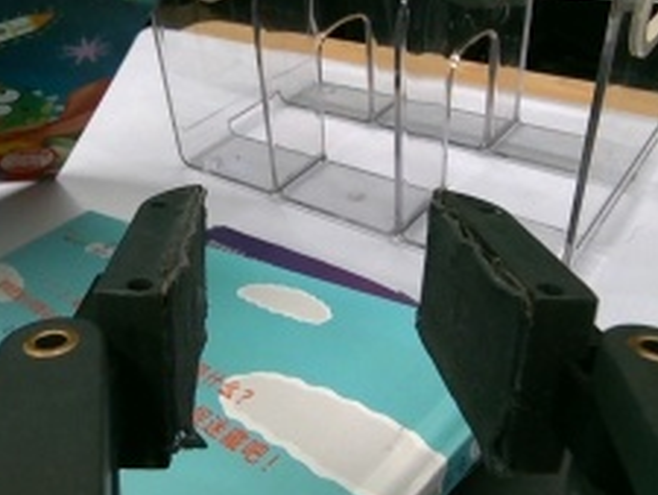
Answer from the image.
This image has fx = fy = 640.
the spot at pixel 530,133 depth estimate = 39.5 centimetres
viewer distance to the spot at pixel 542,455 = 8.4 centimetres
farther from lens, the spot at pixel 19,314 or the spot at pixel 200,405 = The spot at pixel 19,314
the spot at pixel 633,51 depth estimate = 24.9 centimetres
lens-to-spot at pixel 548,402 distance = 8.2 centimetres
